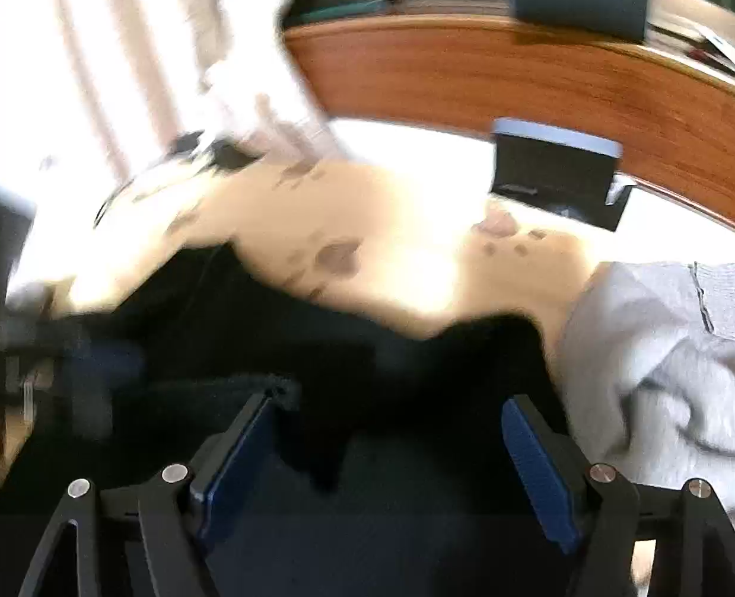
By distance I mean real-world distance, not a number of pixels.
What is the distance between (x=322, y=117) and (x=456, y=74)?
171mm

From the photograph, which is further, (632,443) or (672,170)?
(672,170)

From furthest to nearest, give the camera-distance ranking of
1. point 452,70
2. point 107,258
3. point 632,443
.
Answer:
point 107,258 → point 452,70 → point 632,443

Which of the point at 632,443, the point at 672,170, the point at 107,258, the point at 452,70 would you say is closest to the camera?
the point at 632,443

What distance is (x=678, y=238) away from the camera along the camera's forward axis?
21.6cm

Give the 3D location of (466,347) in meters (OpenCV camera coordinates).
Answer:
(0.043, 0.021, 0.153)

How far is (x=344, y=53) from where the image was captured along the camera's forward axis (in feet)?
1.00

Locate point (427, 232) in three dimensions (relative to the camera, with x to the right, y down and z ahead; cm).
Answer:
(4.4, -4.9, 26.5)

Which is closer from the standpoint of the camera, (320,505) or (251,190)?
(320,505)

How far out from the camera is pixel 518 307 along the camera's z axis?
205 mm

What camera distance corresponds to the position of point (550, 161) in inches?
9.28

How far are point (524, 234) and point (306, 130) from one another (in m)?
0.27

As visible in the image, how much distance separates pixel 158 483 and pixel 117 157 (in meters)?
0.95

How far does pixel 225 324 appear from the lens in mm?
207

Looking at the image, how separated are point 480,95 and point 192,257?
0.26m

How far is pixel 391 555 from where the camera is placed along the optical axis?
113 millimetres

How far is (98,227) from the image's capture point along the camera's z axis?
391 mm

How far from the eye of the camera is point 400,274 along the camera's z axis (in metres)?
0.24

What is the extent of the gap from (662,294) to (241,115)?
41.9 centimetres

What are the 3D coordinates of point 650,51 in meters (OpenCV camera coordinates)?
(0.183, -0.166, 0.143)

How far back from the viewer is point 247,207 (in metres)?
0.33

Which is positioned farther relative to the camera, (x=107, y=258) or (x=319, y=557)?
(x=107, y=258)

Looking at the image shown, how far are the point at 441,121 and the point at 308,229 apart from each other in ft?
0.52
